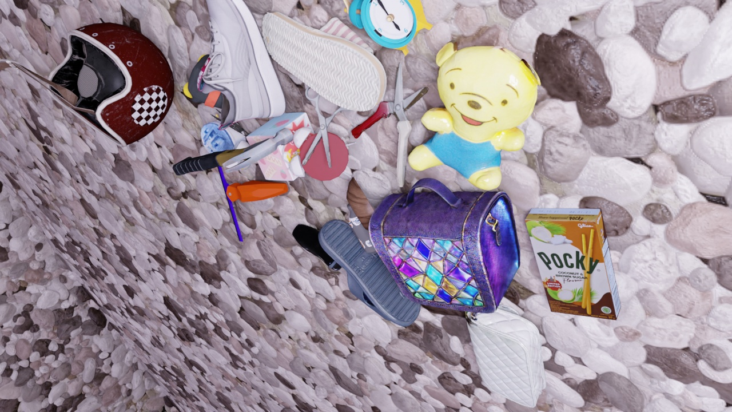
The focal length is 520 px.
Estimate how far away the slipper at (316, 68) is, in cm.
82.2
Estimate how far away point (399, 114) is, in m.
0.831
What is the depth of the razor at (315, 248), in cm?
114.5
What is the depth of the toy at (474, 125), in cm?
71.5
